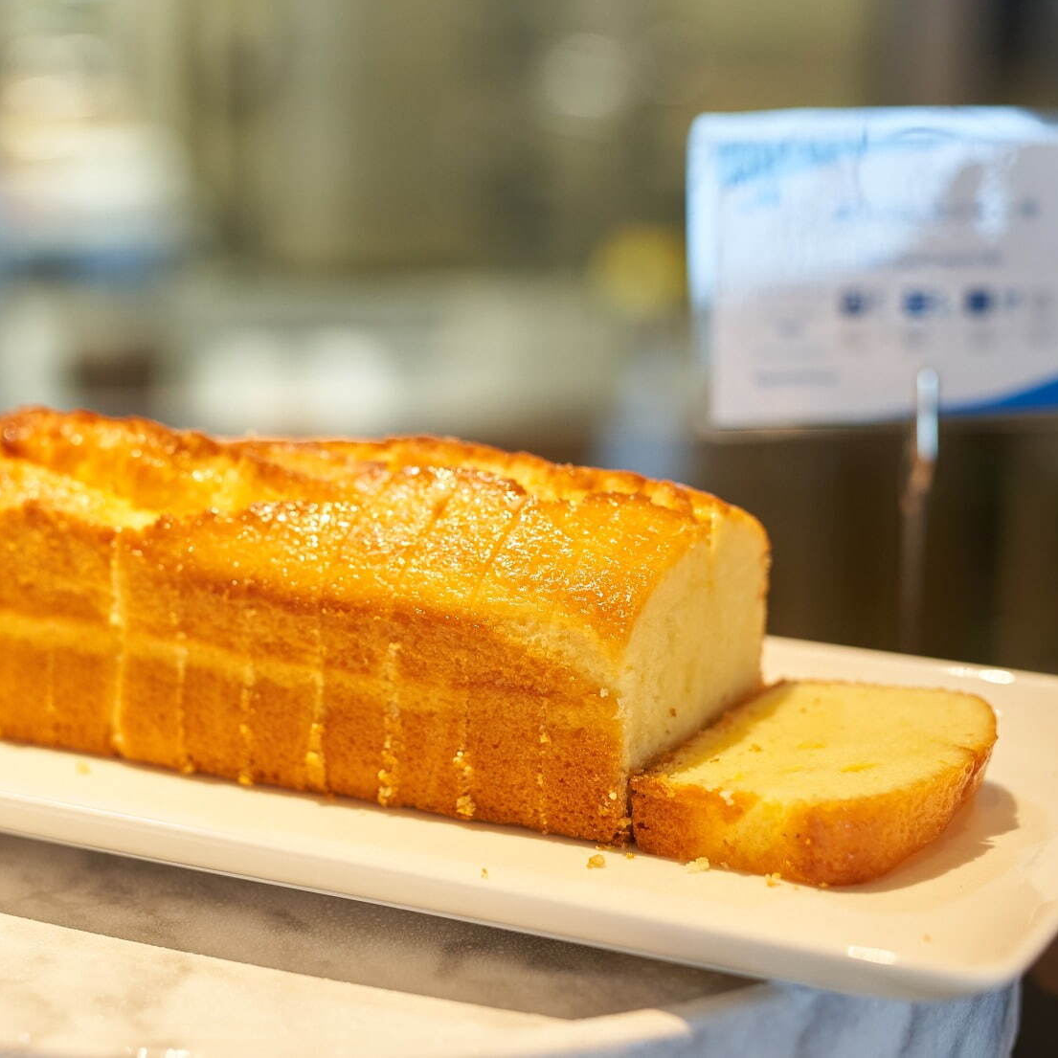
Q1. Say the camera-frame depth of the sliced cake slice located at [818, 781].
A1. 47 cm.

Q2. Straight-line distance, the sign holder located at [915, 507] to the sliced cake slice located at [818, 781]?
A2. 17 cm.

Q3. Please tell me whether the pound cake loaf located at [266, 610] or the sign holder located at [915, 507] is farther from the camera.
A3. The sign holder.

